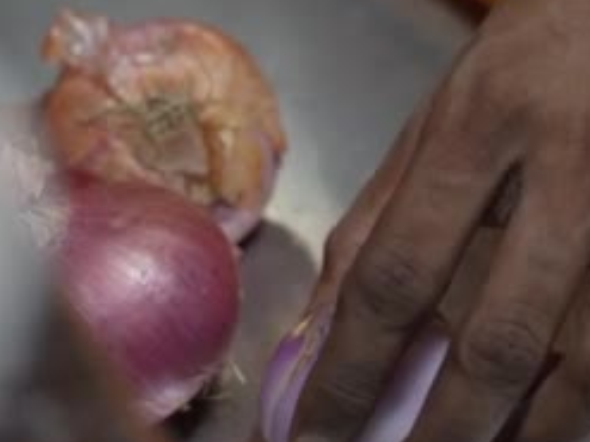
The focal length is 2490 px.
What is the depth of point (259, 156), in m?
0.618
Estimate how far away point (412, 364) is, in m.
0.553
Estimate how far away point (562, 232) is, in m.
0.533
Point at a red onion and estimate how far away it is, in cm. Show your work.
Pixel: (134, 273)
Endpoints: (20, 132), (216, 373)
Size in pixels = √((216 - 20)² + (373 - 132)²) = 311 px
Physical size ≈ 7.0 cm
Depth = focal length · physical size / size in pixels = 2490 · 7.0 / 311 = 56.0 cm
